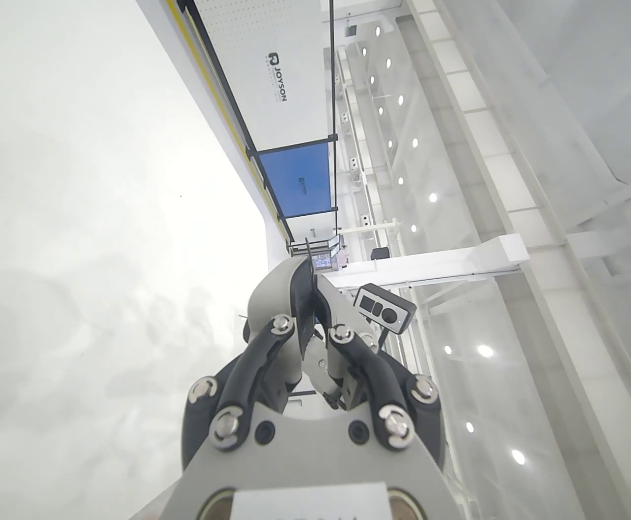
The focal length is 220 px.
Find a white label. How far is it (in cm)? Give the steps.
Position in the image: (351, 501)
Edges: (233, 501), (388, 501)
Span in the image = 388 - 233 = 155 px
Actual span ≈ 3.6 cm
Depth = focal length × actual span / span in the image = 220 × 3.6 / 155 = 5.1 cm
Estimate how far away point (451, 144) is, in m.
3.675
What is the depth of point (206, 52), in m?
1.694
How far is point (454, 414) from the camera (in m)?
3.869
